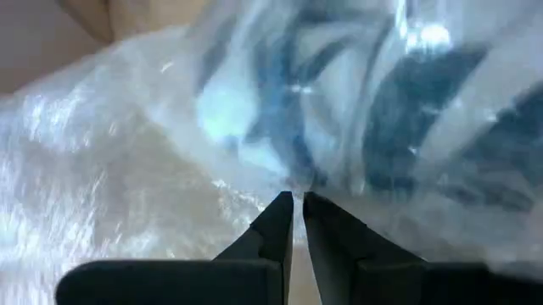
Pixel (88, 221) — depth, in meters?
0.18 meters
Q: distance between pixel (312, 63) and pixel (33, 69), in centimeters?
24 centimeters
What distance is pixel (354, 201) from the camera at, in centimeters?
14 centimeters
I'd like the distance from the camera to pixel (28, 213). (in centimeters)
19 centimeters
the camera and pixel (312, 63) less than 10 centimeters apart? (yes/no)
No
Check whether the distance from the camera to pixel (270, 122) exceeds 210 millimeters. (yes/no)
No
